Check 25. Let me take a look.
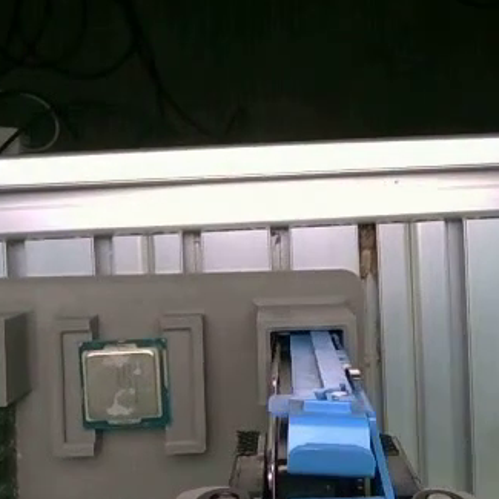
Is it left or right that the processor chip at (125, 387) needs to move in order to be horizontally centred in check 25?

right

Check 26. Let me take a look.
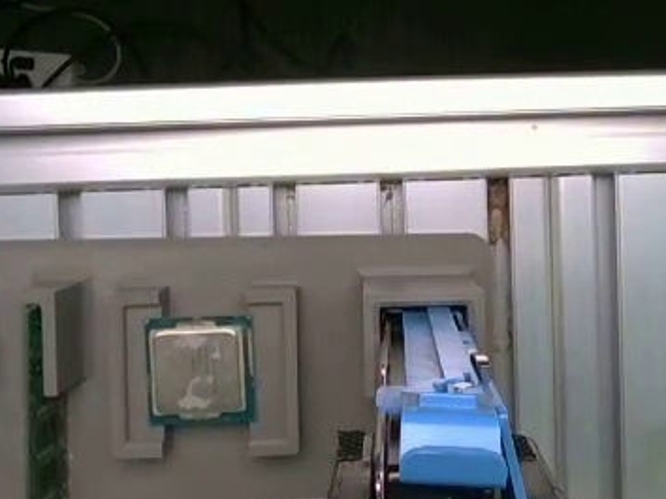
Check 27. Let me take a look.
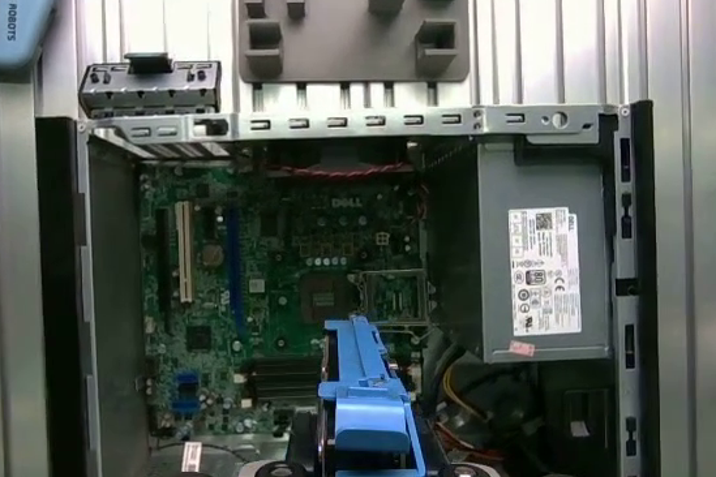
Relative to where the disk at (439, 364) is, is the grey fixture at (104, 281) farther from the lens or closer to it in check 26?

farther

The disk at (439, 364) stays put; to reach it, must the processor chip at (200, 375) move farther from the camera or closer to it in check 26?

closer

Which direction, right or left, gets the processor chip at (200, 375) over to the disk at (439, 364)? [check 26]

right

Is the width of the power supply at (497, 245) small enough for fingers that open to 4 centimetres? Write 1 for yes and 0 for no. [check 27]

0

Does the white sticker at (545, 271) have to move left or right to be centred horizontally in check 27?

left

